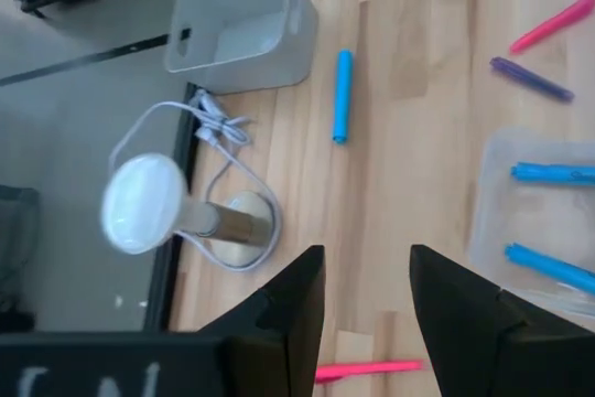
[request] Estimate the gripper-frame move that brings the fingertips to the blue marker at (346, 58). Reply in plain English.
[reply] To get to the blue marker at (346, 58): 0.1 cm to the left, 7.2 cm up and 38.2 cm forward.
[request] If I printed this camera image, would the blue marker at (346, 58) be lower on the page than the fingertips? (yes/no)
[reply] No.
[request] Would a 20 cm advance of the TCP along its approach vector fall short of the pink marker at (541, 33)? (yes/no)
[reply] Yes
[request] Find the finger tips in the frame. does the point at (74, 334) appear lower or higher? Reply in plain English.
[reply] The point at (74, 334) is lower in the frame.
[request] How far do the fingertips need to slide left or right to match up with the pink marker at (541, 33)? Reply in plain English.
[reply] 20.0 cm to the right.
